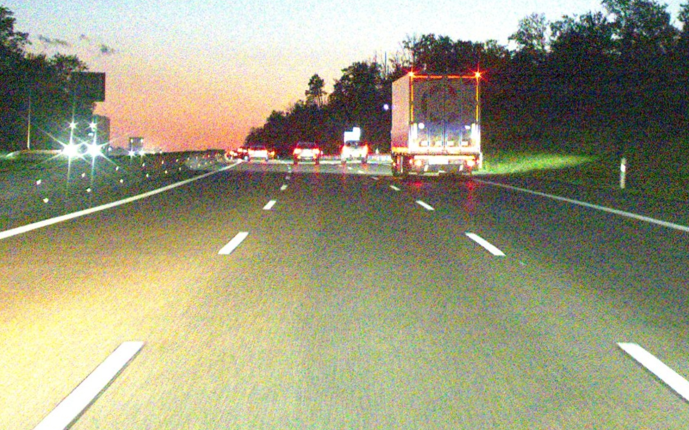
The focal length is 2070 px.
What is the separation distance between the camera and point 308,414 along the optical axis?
10.6 metres

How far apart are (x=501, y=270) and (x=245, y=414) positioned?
1080cm

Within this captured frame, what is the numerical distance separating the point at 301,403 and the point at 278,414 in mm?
312

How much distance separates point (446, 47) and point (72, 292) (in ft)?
185

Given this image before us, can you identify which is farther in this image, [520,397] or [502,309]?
[502,309]

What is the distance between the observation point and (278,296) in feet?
58.7

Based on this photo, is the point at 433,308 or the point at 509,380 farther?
the point at 433,308

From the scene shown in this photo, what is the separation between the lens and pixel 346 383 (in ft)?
39.1

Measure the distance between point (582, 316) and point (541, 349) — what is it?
2.40m

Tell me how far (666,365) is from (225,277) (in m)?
8.00

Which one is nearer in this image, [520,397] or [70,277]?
[520,397]

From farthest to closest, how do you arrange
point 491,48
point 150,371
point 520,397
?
point 491,48 > point 150,371 > point 520,397

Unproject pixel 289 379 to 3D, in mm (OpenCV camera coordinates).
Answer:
(-321, 960, 12133)

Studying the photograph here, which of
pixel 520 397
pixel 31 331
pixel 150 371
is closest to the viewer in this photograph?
pixel 520 397

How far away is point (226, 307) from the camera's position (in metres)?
17.0

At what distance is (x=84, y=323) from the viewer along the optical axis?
15551 mm

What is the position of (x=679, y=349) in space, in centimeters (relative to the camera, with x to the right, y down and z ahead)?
(223, 89, 1376)

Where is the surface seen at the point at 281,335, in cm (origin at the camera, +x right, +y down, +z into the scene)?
(-45, 84, 1464)

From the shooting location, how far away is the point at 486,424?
411 inches

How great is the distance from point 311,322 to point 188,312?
3.95ft

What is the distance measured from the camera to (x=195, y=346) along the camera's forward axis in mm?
13954

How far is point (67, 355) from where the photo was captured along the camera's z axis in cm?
1341

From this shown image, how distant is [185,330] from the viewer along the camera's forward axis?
15119 millimetres
